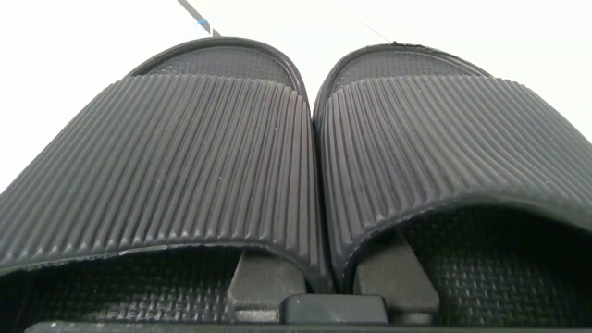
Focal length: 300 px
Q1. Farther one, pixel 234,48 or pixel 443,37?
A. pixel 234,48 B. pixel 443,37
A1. B

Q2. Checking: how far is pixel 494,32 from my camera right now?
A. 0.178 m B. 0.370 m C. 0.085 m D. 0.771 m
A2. B

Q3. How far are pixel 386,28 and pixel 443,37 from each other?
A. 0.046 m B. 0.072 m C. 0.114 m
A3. B

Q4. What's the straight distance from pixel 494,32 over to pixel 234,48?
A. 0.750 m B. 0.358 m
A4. B

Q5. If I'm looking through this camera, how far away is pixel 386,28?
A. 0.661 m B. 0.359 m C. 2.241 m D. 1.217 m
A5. B

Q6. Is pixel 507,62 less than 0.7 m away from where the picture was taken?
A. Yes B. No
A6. A

